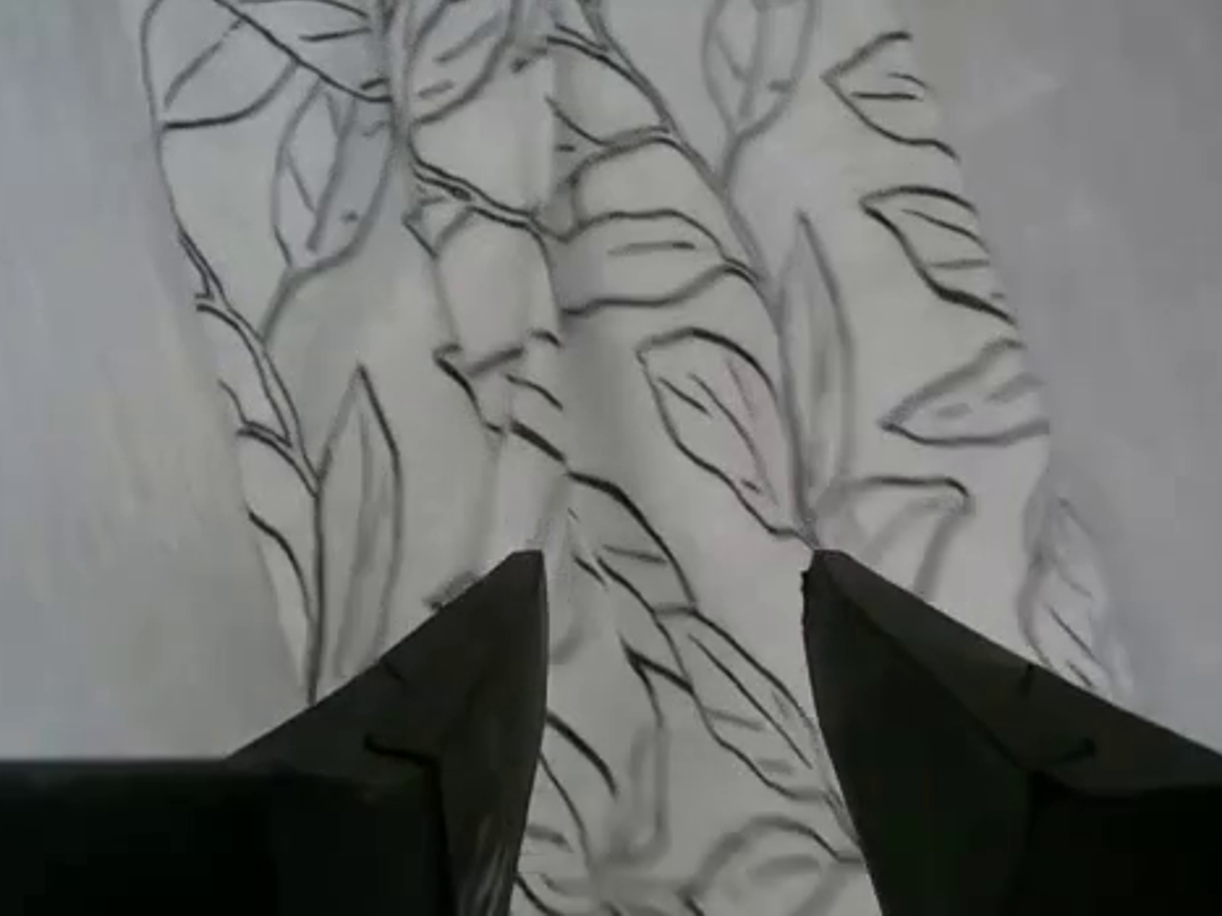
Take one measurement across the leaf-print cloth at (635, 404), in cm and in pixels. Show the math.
Actual size ≈ 17.1 cm
Opposite edges: (250, 508), (1009, 305)
Apparent size = sqrt((1009 - 250)^2 + (508 - 305)^2) = 786 px
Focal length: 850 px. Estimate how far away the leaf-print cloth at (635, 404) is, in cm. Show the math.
Distance from the camera = focal length * actual size / apparent size = 850 * 17.1 / 786 = 18.5 cm
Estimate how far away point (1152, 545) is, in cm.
19.5
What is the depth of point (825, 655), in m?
0.10
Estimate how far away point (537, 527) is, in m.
0.17
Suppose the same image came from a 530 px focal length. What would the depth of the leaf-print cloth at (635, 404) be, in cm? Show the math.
Distance from the camera = focal length * actual size / apparent size = 530 * 17.1 / 786 = 11.5 cm
